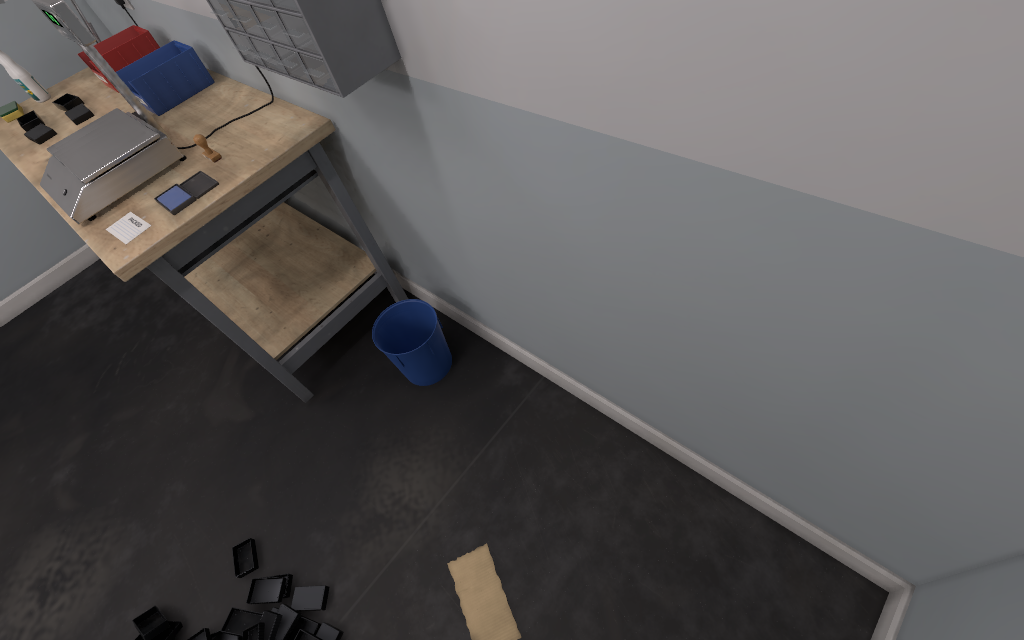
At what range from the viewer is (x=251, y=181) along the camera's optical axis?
135.1 cm

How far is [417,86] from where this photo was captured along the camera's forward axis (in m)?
1.050

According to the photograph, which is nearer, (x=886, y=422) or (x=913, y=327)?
(x=913, y=327)

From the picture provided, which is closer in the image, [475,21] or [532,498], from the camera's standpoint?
[475,21]

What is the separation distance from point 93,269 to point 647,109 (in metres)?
3.249

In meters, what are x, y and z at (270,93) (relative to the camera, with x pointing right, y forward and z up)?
(-0.805, 1.622, 0.755)

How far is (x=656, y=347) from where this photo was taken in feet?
3.856

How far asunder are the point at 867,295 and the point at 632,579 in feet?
3.432

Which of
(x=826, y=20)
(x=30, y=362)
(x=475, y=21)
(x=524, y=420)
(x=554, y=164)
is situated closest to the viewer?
(x=826, y=20)

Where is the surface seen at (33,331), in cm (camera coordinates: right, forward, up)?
(-246.7, 250.9, -5.9)

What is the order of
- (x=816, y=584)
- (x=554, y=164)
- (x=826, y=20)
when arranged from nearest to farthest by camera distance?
(x=826, y=20)
(x=554, y=164)
(x=816, y=584)

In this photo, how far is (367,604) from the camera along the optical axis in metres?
1.470

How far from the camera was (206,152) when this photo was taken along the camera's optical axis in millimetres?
1413

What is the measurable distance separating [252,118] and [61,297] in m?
2.022

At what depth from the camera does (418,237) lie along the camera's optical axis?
1.679 m

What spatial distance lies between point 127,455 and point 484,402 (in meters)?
1.466

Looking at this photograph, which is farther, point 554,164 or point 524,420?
point 524,420

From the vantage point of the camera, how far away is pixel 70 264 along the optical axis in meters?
2.689

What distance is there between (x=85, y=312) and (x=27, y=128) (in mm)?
1086

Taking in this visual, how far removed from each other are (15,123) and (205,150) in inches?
45.23

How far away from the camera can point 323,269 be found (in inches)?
79.32

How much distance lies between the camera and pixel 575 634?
133.2cm

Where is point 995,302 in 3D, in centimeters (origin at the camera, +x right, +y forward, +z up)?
(58.6, 59.0, 2.1)
